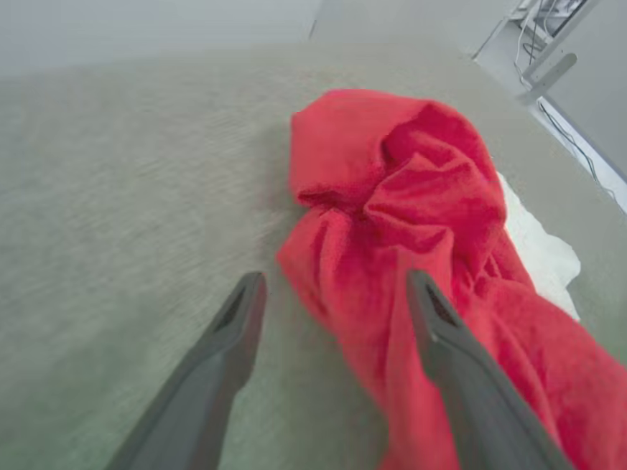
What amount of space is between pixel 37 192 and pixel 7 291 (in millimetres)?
52

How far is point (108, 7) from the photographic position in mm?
297

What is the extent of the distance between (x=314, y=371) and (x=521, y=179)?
304 millimetres

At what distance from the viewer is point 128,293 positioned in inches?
6.29

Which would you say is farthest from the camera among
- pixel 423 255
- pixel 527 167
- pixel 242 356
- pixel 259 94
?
pixel 527 167

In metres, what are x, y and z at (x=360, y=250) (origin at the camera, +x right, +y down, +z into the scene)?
(0.023, 0.008, 0.175)

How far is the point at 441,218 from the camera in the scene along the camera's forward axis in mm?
167

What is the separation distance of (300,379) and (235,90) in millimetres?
207

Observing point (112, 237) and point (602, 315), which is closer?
point (112, 237)

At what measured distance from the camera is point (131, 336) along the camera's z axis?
5.92 inches

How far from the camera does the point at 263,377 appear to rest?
0.519ft

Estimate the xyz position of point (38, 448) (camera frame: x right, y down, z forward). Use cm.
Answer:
(-9.2, 7.2, 12.3)

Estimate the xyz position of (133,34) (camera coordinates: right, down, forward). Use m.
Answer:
(-0.166, -0.186, 0.328)

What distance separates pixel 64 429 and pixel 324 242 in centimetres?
11.9

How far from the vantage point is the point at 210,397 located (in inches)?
2.78

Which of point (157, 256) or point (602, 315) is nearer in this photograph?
point (157, 256)

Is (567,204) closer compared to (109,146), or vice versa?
(109,146)

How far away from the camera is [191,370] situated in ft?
0.247

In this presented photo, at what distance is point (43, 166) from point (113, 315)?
9.0cm

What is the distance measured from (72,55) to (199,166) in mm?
210

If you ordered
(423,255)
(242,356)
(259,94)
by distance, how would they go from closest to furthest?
(242,356) < (423,255) < (259,94)

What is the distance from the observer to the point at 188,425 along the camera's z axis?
2.52 inches

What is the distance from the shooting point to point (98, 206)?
17.9 cm
